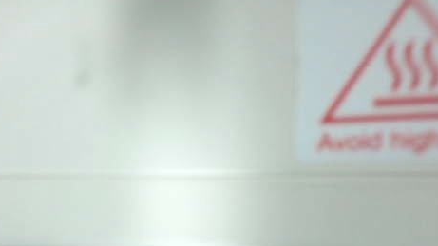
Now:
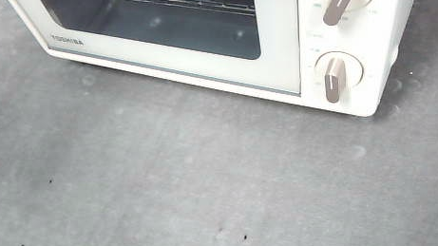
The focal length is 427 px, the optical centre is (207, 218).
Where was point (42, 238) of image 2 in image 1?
out of view
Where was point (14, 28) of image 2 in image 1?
out of view
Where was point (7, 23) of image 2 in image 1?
out of view
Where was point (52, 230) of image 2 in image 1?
out of view
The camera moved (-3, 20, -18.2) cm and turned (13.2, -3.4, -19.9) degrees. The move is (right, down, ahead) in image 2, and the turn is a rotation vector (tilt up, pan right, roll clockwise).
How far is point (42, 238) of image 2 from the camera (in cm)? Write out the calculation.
Same point in image 1: out of view, so can't triangulate
Estimated depth ≈ 42.7 cm
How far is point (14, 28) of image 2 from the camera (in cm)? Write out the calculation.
Same point in image 1: out of view, so can't triangulate
Estimated depth ≈ 57.5 cm
